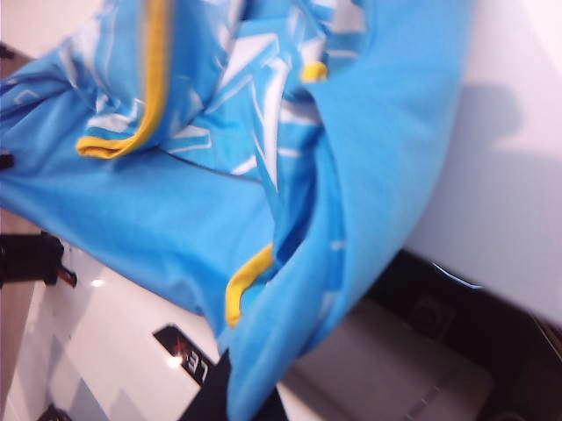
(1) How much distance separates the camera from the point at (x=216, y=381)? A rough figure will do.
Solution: 8 centimetres.
